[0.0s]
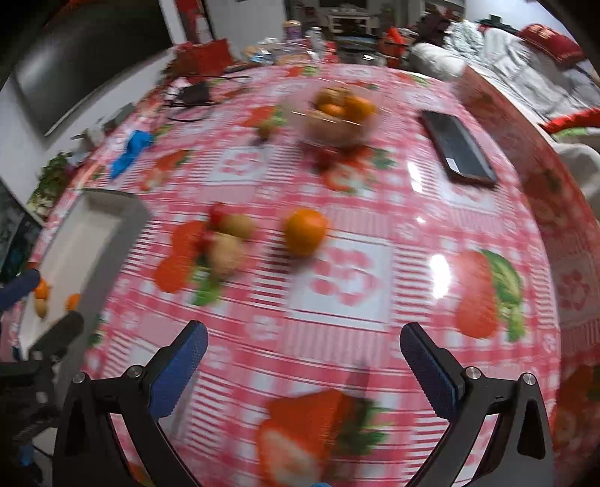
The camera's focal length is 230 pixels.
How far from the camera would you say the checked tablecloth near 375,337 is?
13.6 cm
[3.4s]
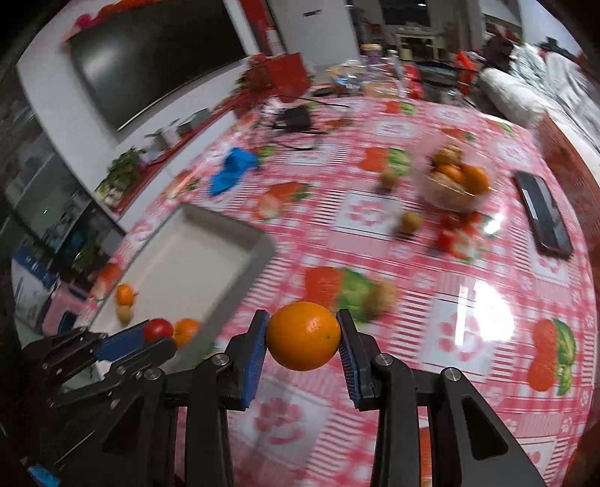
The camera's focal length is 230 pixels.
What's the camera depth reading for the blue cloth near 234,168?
37.8 cm
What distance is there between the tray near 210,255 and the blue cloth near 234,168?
18.1 cm
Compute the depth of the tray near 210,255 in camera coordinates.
28.4 cm
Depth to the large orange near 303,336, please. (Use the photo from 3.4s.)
9.4 cm
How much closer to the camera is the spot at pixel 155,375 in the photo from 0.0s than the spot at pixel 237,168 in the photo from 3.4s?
31.3 cm
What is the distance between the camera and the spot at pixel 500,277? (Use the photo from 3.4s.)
17.0 cm
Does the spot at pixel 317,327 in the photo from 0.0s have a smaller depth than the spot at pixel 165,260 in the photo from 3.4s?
Yes
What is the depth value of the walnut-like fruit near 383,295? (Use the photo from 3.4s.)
17.7 cm
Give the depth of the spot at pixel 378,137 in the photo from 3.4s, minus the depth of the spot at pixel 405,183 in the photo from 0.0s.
15.8 cm
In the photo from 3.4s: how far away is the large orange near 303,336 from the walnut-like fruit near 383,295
10.6 cm
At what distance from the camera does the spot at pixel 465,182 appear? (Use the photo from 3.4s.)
19.7 cm
